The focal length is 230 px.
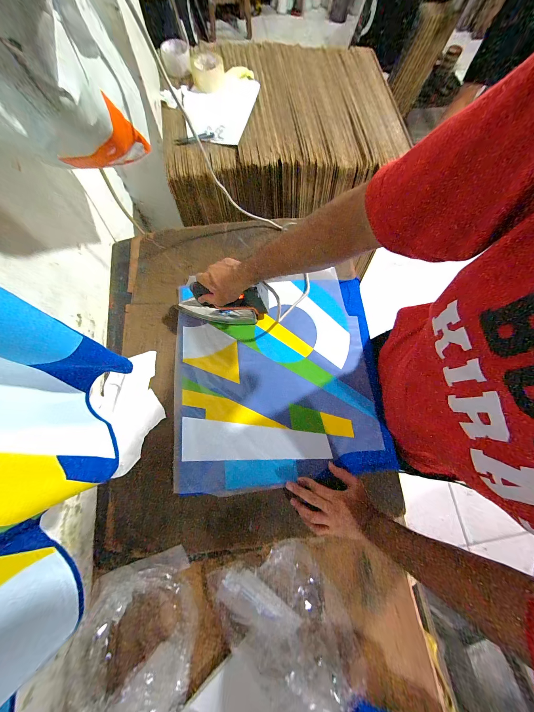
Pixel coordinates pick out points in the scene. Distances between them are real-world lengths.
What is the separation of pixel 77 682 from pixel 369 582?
0.488 metres

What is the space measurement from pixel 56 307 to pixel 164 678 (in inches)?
25.33

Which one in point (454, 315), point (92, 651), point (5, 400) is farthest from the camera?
point (92, 651)

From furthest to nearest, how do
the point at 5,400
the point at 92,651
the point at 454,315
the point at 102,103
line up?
the point at 92,651, the point at 102,103, the point at 454,315, the point at 5,400

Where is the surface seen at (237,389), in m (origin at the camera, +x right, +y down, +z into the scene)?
(-0.069, 0.077, 0.542)

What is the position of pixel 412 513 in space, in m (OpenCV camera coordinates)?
(0.803, 0.870, 1.284)

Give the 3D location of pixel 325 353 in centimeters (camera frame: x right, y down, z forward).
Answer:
(14.5, -0.6, 57.9)

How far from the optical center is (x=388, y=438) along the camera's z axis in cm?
51.1

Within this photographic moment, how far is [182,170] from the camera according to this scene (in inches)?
26.34

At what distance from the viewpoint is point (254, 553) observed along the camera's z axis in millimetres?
454

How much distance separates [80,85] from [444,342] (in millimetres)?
500

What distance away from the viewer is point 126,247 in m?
0.667

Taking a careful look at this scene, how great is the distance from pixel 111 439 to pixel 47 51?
382mm

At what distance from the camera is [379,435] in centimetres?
51.5

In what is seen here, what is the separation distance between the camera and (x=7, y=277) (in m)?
0.350

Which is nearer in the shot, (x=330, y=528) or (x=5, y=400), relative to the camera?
(x=5, y=400)

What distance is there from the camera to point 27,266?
0.389 m

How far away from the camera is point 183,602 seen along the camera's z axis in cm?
41.3

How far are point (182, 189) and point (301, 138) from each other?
1.322ft

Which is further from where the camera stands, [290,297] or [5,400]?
[290,297]

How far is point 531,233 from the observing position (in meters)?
0.171

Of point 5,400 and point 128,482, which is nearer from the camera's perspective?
point 5,400

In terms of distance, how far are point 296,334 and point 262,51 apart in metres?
1.066
